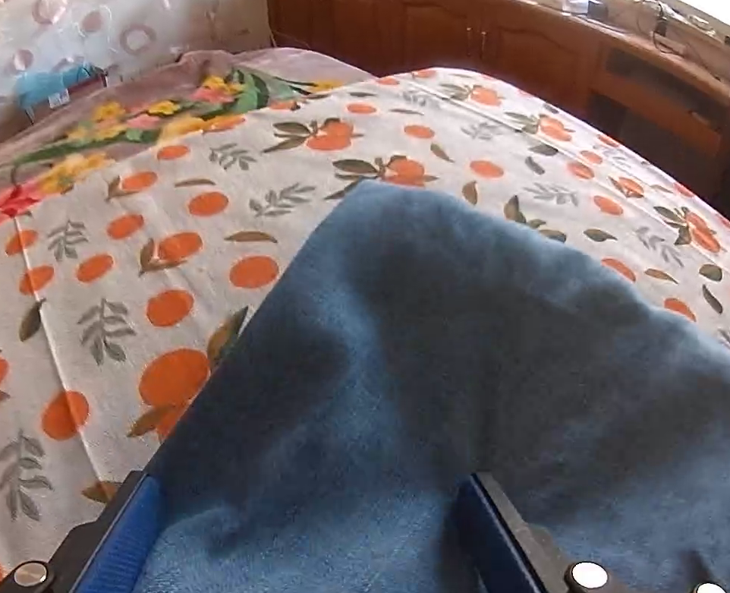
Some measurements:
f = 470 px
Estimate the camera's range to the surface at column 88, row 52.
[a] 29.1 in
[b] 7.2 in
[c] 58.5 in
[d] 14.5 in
c
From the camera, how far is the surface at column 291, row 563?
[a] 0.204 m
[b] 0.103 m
b
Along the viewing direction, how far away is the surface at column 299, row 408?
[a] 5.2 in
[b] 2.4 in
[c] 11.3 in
a
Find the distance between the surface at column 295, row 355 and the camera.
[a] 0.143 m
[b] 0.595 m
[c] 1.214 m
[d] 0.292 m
a
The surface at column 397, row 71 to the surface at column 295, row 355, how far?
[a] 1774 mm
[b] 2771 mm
a
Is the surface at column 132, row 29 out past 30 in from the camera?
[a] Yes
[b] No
a
